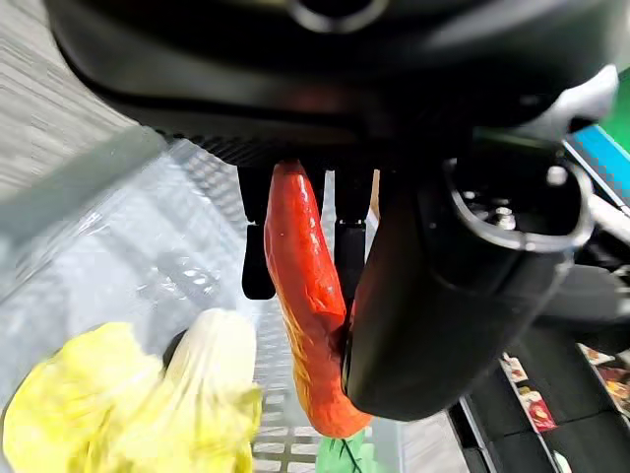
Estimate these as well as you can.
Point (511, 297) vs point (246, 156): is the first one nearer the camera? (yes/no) yes
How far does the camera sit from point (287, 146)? 68 mm
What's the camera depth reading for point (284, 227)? 76 mm
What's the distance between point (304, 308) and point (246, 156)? 41 mm
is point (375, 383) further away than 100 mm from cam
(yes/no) no
